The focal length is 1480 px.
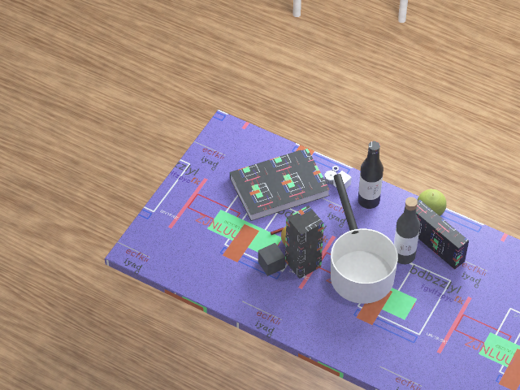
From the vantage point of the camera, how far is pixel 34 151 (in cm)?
496.0

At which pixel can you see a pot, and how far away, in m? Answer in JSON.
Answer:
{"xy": [361, 259], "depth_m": 3.847}

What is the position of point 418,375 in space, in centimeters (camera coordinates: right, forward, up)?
(39.0, 364.1, -44.6)

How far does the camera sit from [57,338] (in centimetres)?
451.4

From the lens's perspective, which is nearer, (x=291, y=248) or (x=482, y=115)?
(x=291, y=248)

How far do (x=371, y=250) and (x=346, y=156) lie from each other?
1127 millimetres

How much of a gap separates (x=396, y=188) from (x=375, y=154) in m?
0.23

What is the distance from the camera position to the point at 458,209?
15.797 feet

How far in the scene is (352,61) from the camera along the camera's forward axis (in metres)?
5.21

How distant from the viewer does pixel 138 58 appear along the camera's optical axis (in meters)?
5.21

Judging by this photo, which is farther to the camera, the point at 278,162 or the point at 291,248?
the point at 278,162

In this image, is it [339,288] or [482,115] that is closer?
[339,288]

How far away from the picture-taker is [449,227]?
12.459 ft

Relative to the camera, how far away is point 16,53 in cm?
523.1

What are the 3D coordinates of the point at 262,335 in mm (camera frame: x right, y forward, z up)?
(7, 3717, -353)

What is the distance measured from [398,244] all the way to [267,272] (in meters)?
0.34

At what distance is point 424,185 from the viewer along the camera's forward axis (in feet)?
15.99

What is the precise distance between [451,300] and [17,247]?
5.191ft
